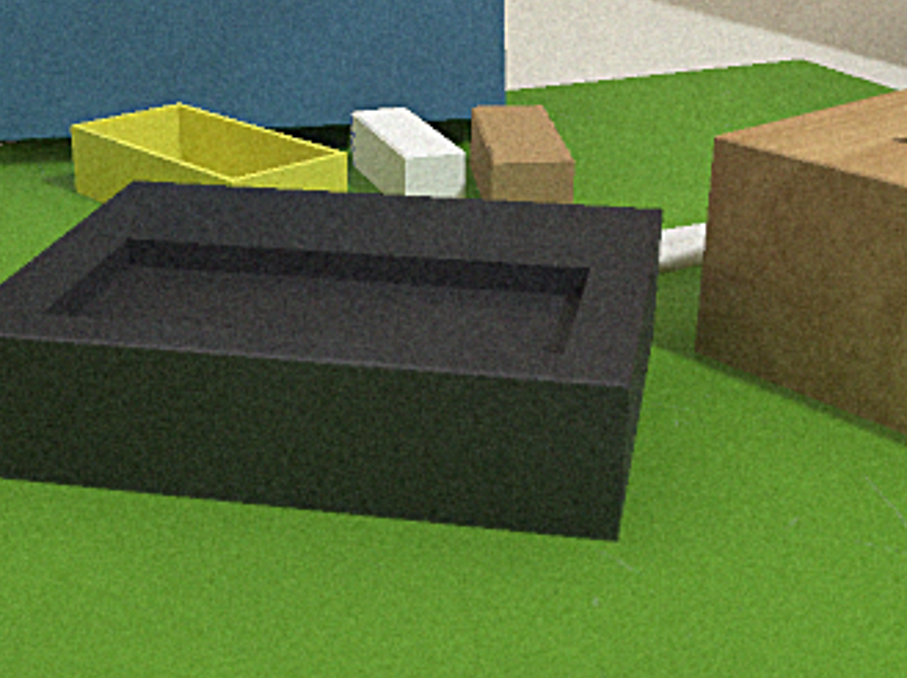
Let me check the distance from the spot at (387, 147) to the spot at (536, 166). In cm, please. 5
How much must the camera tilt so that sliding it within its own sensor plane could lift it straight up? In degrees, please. 22
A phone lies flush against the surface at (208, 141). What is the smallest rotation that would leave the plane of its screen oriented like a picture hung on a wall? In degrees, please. 0
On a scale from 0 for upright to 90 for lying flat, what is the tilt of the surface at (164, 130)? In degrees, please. 0
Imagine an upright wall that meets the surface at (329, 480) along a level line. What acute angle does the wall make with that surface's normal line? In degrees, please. 90
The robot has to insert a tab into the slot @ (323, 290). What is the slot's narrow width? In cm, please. 4
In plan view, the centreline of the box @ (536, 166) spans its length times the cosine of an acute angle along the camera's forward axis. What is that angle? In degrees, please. 5
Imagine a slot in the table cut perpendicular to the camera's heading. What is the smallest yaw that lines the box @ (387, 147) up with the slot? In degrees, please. 70
